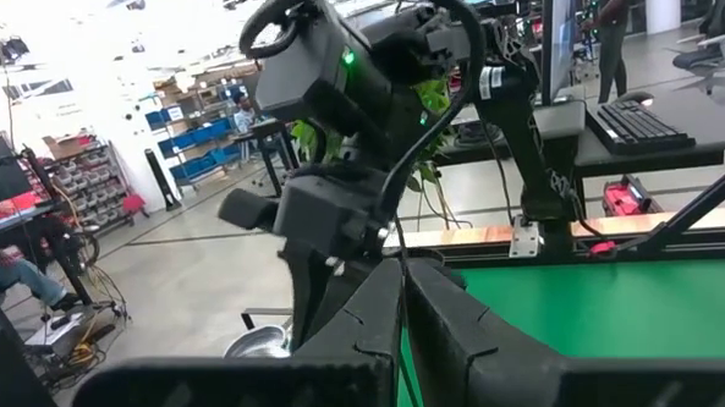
For pixel (60, 224) versus pixel (522, 263), closer to the camera is pixel (522, 263).
Pixel (60, 313) lies at roughly 306 cm from the camera.
Comparing how far pixel (92, 221) and pixel (163, 339) are from the camera, the farther is pixel (92, 221).
